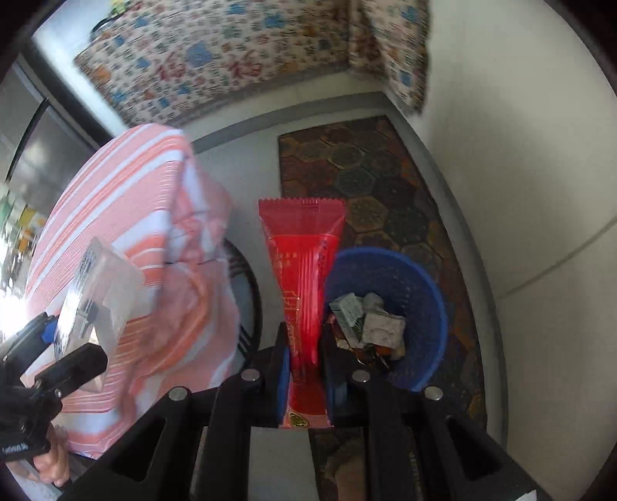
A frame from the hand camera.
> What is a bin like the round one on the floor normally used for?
It is normally used for holding rubbish.
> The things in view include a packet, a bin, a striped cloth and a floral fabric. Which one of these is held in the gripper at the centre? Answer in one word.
Packet
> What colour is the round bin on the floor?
Blue
> The point at 255,377: less than 0.1 m from camera?
yep
> Farther one, the point at 470,180 or the point at 307,280?
the point at 470,180
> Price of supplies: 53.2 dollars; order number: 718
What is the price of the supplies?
53.2 dollars
> Which one is more distant from the lens: the dark patterned rug at 366,173 or the long red snack wrapper at 303,278?
the dark patterned rug
